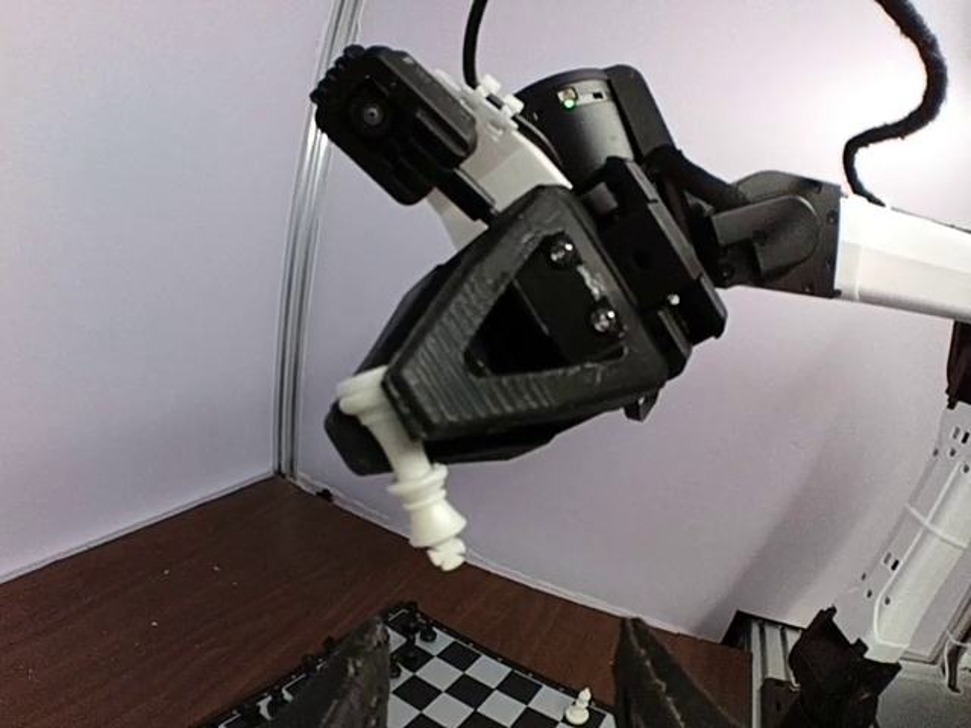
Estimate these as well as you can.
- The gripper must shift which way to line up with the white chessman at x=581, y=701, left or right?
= right
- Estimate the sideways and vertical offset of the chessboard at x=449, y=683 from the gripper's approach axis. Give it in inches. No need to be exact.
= left 2, down 12
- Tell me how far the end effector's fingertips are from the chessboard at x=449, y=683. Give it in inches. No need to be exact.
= 14
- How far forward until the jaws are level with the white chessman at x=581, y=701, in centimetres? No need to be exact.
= 15
